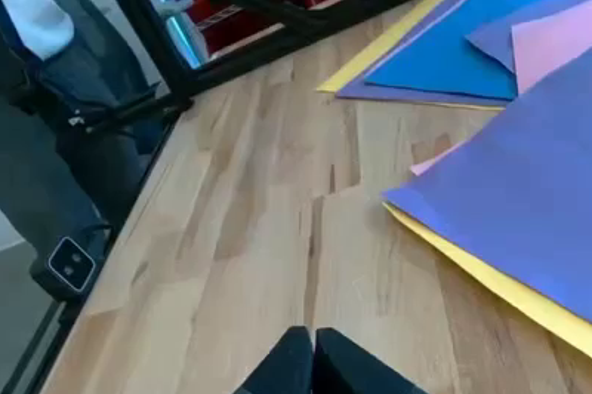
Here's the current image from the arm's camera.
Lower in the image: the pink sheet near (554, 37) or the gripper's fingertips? the gripper's fingertips
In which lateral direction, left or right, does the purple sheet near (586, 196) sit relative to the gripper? right
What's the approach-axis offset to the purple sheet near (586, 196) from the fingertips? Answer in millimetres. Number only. 183
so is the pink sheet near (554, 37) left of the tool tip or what no
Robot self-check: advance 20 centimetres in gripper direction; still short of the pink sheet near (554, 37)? yes
